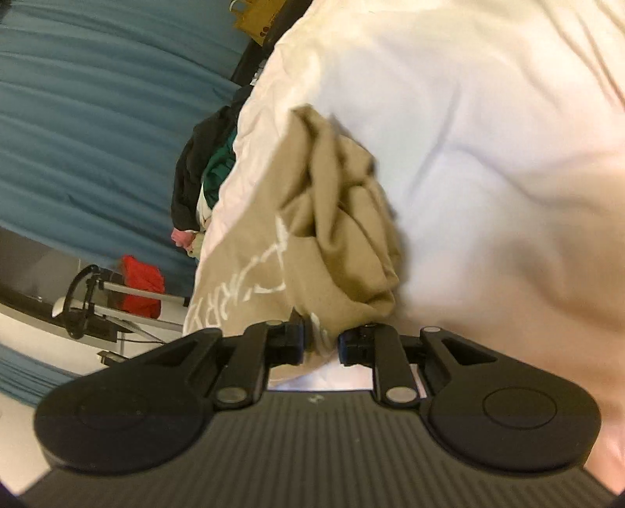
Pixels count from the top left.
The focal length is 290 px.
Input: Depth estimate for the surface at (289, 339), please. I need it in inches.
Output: 3.6 inches
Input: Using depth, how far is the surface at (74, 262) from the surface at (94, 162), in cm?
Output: 65.8 centimeters
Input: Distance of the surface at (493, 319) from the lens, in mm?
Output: 96 millimeters
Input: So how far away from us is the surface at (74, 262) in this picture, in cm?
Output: 128.9 centimeters
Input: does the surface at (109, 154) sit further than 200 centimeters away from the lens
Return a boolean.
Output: false
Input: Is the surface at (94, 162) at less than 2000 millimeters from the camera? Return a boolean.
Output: true
